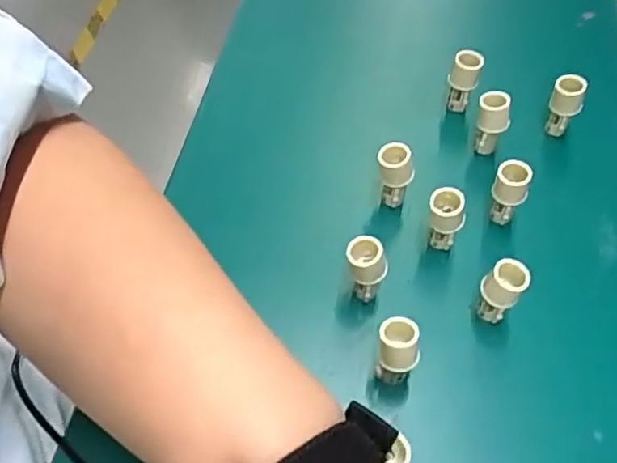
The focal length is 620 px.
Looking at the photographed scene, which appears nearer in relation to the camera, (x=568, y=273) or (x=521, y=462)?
(x=521, y=462)

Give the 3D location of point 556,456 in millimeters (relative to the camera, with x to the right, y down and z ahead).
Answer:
(124, 112, 310)

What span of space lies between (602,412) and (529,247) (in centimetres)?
10.4

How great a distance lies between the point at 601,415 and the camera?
31.4 centimetres

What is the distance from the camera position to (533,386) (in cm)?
32.7

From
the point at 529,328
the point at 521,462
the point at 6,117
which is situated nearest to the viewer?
the point at 6,117

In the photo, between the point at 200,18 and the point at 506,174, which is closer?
the point at 506,174

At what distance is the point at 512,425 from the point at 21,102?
0.27 meters

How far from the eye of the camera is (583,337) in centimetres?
33.5

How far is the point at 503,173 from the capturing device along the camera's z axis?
0.35 metres

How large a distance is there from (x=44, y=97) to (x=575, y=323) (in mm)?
287

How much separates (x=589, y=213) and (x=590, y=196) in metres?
0.02

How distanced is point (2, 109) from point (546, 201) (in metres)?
0.32

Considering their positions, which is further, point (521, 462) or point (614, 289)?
point (614, 289)

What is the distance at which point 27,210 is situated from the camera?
0.23 metres

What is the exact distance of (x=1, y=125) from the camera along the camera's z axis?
8.43 inches

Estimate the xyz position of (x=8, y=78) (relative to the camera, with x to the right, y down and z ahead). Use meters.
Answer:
(-0.108, -0.055, 0.222)

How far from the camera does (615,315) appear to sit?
1.116 ft

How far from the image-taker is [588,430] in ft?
1.02

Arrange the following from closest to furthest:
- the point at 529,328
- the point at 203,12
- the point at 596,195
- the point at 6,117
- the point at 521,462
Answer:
1. the point at 6,117
2. the point at 521,462
3. the point at 529,328
4. the point at 596,195
5. the point at 203,12

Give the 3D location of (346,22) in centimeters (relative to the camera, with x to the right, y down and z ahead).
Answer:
(7.6, -41.7, 123.3)

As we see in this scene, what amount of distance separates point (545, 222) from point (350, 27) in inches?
36.02

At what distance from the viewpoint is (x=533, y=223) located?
0.39 m
